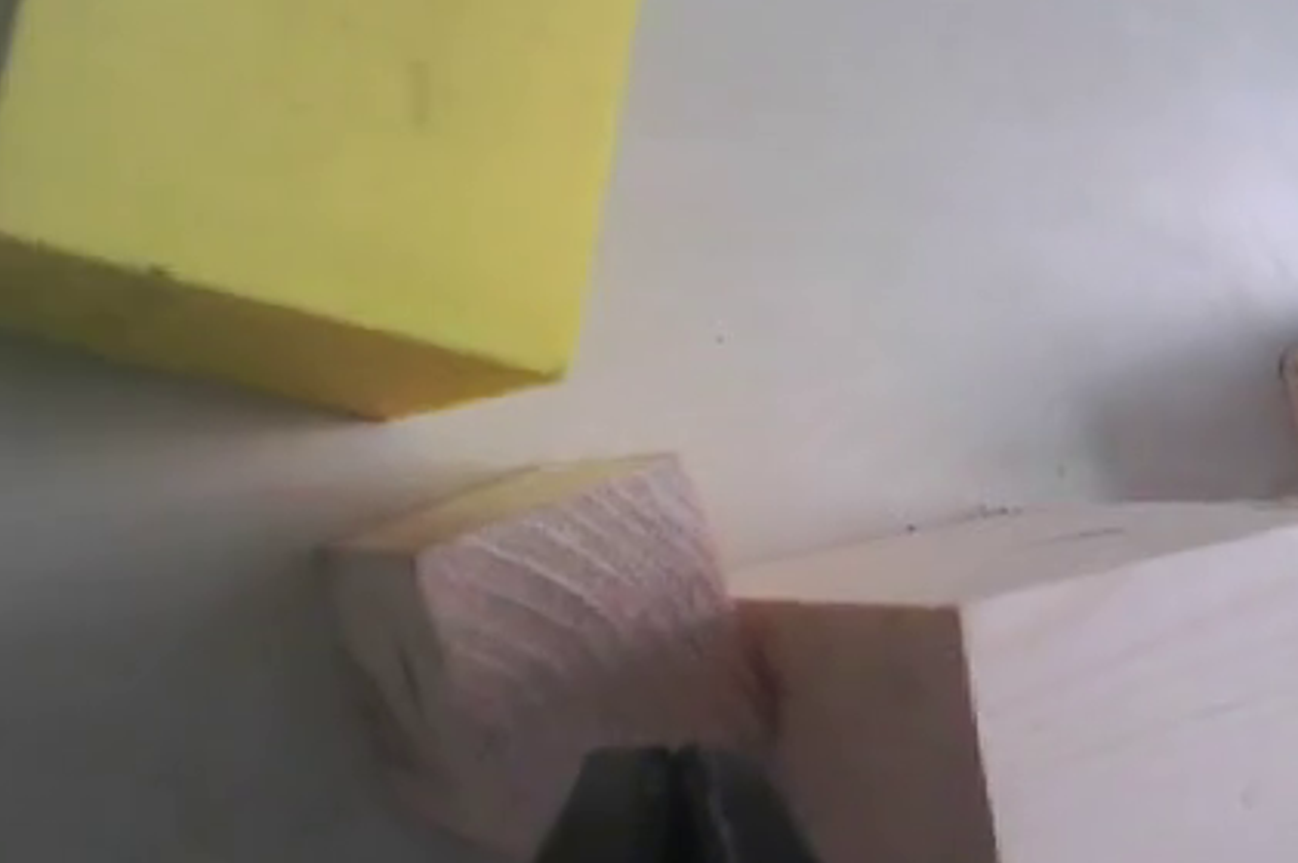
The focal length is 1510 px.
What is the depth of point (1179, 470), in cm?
28.2
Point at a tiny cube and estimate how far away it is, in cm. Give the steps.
Pixel: (541, 636)
Opposite edges: (385, 717), (723, 580)
Size in pixels = √((723 - 385)² + (717 - 580)²) = 365 px
Real size ≈ 4.6 cm
Distance from the camera = focal length × real size / size in pixels = 1510 × 4.6 / 365 = 19.0 cm
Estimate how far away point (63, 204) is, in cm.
13.6
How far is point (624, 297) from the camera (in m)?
0.230
